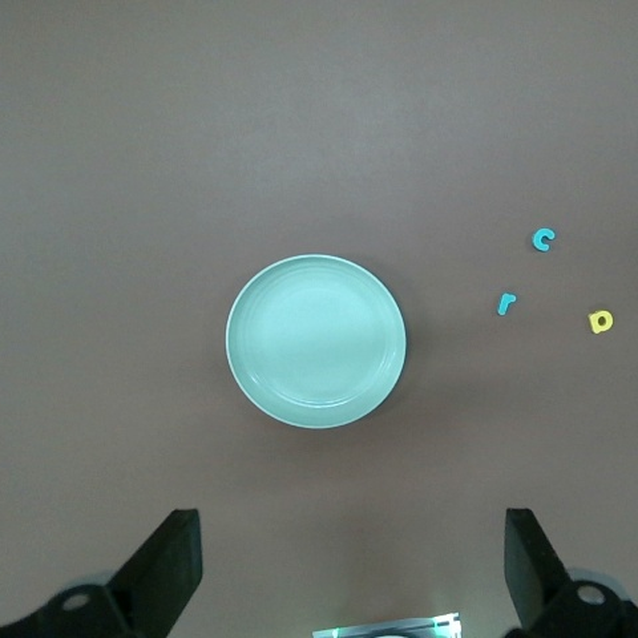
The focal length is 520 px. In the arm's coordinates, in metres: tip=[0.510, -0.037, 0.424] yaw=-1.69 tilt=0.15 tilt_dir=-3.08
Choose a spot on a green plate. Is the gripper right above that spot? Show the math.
Green plate: pixel (317, 332)
Going straight down, the gripper lands at: (367, 292)
Offset right in the image ≈ -0.058 m
Offset up in the image ≈ -0.046 m
Image right, in the arm's axes = (cos(yaw), sin(yaw)) = (cos(-1.69), sin(-1.69)) = (-0.119, -0.993)
Image up, in the arm's axes = (-sin(yaw), cos(yaw)) = (0.993, -0.119)
Move = offset right · image right + offset up · image up = -0.058 · (-0.119, -0.993) + (-0.046) · (0.993, -0.119) = (-0.039, 0.063) m
Goal = tip + move = (0.510, -0.037) + (-0.039, 0.063) = (0.471, 0.026) m
Distance to move = √((-0.039)² + 0.063²) = 0.074 m
Lined up (within 0.02 m)? 0.074 ≥ 0.02, so no
